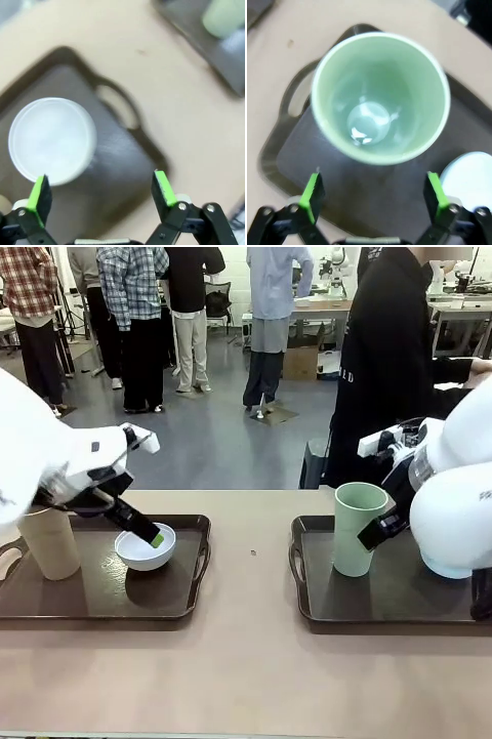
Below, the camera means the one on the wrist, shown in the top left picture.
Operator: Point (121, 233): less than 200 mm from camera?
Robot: Nope.
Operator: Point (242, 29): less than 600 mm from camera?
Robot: Yep.
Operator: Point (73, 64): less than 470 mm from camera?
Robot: Yep.
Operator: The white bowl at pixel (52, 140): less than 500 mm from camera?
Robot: Yep.
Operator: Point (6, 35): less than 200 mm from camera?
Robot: Nope.
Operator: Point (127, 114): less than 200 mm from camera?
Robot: Nope.
